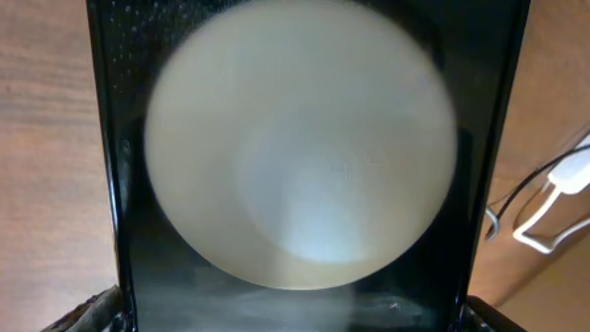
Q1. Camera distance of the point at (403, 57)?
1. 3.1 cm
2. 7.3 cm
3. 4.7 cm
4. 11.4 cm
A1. 2. 7.3 cm

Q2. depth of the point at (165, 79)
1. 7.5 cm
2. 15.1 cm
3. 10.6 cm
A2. 1. 7.5 cm

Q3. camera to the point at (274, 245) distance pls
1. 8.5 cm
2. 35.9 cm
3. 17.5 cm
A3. 1. 8.5 cm

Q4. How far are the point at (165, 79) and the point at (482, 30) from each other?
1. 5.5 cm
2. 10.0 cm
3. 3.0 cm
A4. 1. 5.5 cm

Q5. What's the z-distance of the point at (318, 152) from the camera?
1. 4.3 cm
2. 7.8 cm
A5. 2. 7.8 cm

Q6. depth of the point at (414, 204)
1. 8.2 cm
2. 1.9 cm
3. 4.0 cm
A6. 1. 8.2 cm

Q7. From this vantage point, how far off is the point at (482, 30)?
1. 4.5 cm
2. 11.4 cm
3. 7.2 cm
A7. 3. 7.2 cm

